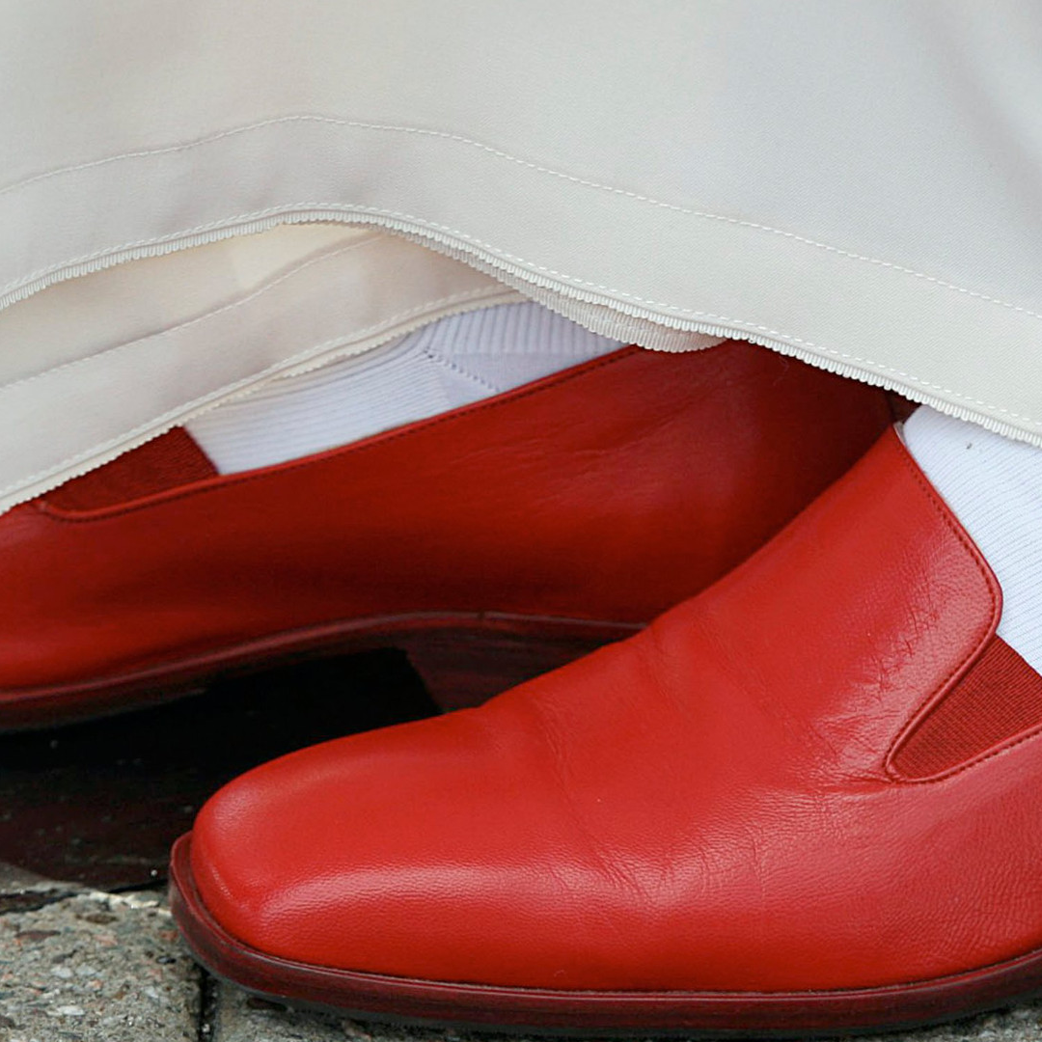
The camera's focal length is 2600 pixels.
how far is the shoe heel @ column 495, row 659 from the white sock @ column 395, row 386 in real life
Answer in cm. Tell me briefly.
approx 6.5cm
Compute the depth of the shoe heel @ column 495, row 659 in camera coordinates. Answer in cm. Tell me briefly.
Maybe 53.2cm.
